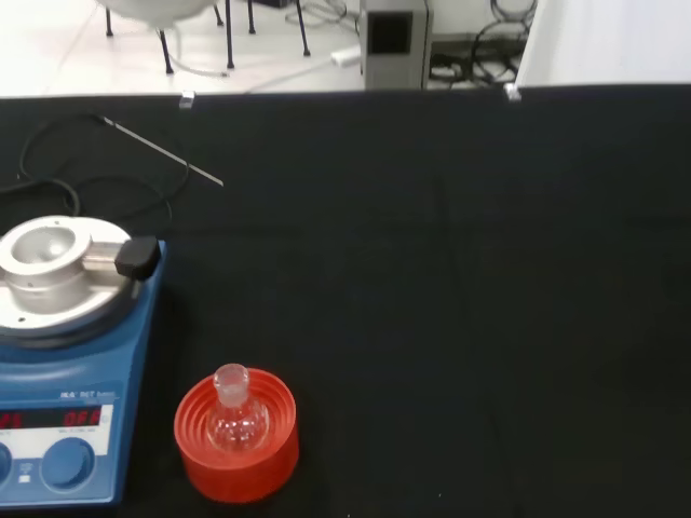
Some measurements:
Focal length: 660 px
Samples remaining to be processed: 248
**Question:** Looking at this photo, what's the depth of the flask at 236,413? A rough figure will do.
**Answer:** ~51 centimetres

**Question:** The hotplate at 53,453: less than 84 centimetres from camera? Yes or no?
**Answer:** Yes

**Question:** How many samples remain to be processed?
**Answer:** There are 248 samples remaining to be processed.

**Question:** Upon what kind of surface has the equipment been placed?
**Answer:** A flat, matte black surface.

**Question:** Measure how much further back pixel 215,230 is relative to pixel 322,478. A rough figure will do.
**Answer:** ~23 centimetres

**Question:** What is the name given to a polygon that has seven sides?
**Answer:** A polygon with seven sides is called a heptagon.

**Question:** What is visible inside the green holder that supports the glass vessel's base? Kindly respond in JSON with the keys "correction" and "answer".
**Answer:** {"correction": "The holder is red, not green.", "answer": "Only the lower part of the clear glass vessel is visible inside it."}

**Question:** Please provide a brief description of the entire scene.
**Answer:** A black work surface holds laboratory equipment, including a blue device with a metal fixture on top at the left and a small clear glass vessel resting in a red round holder. A thin metal rod attached to a dark cable lies toward the upper left. Beyond the far edge, a pale floor, thin dark legs and some cables are visible.

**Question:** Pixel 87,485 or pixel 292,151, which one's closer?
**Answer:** Pixel 87,485

